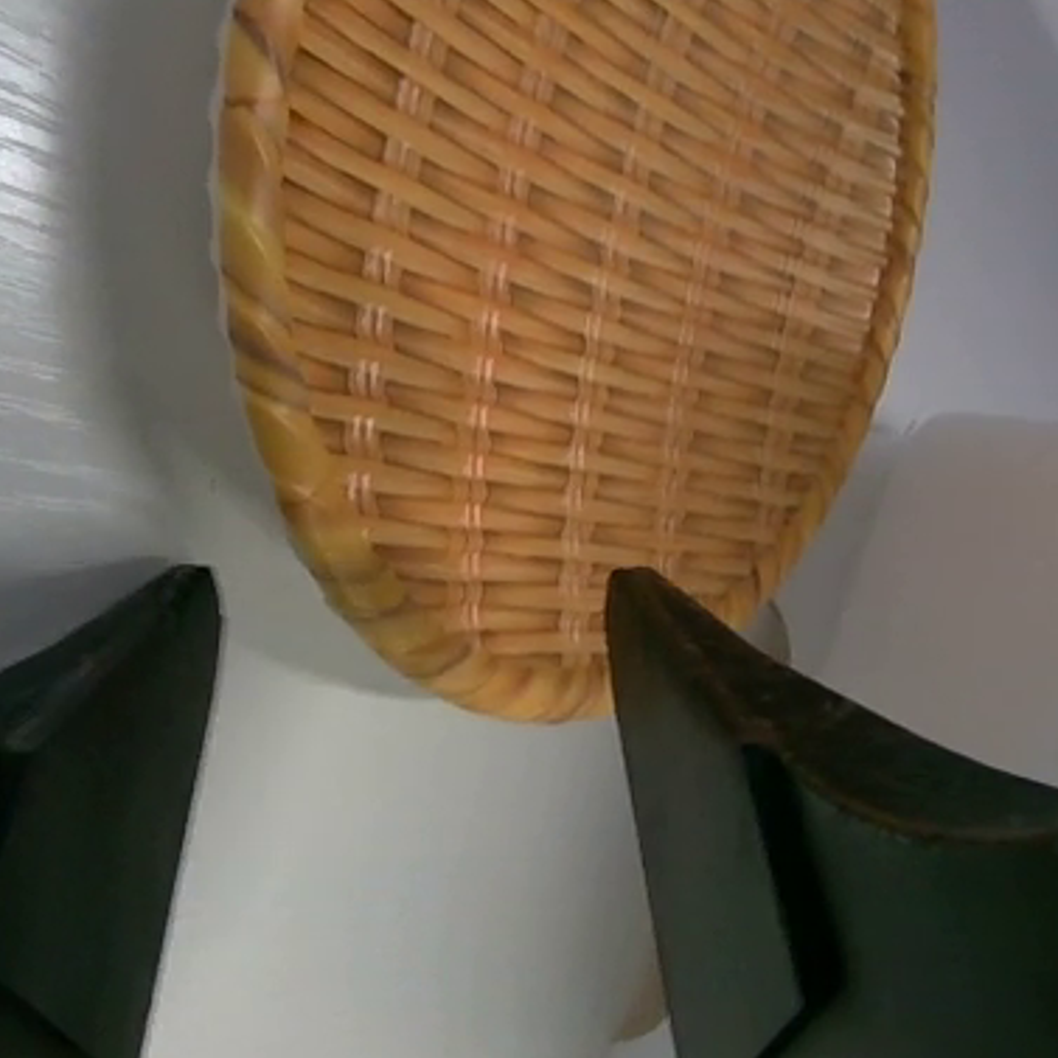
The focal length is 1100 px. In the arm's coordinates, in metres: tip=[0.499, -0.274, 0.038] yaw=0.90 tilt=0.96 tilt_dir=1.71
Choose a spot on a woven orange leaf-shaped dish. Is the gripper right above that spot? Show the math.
Woven orange leaf-shaped dish: at (571, 183)
Where the gripper would land: (406, 586)
Offset right in the image ≈ 0.046 m
Offset up in the image ≈ 0.053 m
Image right, in the arm's axes = (cos(yaw), sin(yaw)) = (cos(0.90), sin(0.90)) = (0.622, 0.783)
Image up, in the arm's axes = (-sin(yaw), cos(yaw)) = (-0.783, 0.622)
Move = offset right × image right + offset up × image up = 0.046 × (0.622, 0.783) + 0.053 × (-0.783, 0.622) = (-0.013, 0.069) m
Goal = tip + move = (0.499, -0.274) + (-0.013, 0.069) = (0.486, -0.205) m
Distance to move = √((-0.013)² + 0.069²) = 0.070 m
Lined up (within 0.02 m)? 0.070 ≥ 0.02, so no
